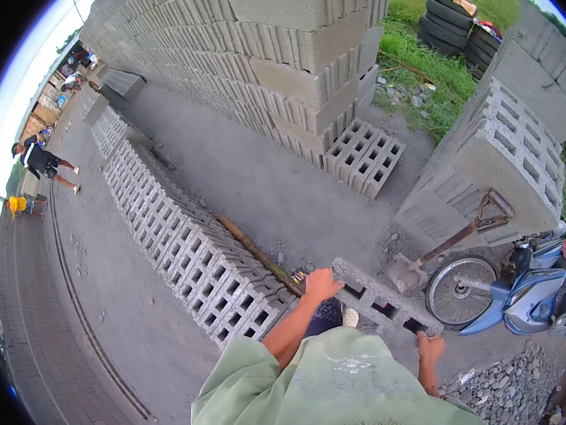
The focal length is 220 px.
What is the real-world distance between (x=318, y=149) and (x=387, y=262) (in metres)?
0.807

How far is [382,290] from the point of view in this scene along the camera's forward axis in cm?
52.6

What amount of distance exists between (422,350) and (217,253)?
0.973m

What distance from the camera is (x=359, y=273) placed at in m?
0.557

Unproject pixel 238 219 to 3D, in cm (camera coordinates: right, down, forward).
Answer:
(-32.4, 4.5, 155.3)

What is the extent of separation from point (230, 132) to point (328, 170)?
0.974m

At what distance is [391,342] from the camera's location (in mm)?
1068

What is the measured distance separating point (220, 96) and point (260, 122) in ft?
1.320

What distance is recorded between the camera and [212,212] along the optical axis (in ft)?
5.344

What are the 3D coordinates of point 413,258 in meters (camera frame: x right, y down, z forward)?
(0.824, 0.283, 1.173)

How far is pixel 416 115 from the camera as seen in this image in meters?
1.408

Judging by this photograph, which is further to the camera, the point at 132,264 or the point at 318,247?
the point at 132,264

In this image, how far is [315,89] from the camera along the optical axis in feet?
2.547

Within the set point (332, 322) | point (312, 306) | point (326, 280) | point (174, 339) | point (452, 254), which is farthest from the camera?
point (174, 339)

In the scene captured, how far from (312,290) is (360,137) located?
110.2 cm

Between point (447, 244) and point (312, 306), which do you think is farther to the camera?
point (447, 244)

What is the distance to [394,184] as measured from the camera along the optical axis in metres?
1.341

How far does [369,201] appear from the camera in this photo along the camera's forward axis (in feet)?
4.431

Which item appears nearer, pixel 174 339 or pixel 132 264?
pixel 174 339

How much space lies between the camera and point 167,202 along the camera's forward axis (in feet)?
3.943

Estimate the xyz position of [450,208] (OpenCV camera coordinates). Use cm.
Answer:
(67.7, -2.5, 69.5)

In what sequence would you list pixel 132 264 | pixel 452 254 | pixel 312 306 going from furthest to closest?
pixel 132 264 → pixel 452 254 → pixel 312 306

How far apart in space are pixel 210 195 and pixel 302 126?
0.934m
